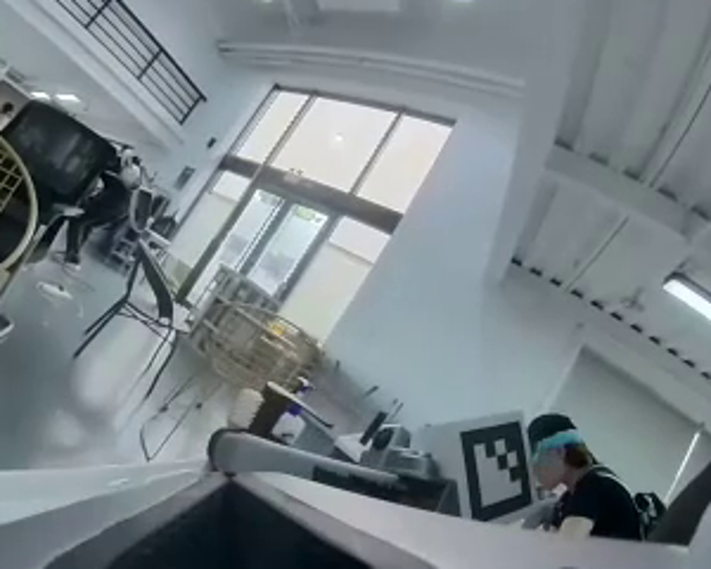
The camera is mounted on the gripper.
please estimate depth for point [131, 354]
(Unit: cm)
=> The camera is 189.4 centimetres from point [131, 354].
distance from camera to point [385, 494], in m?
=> It's roughly 0.184 metres from the lens.
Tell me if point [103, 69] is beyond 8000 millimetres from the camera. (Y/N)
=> N
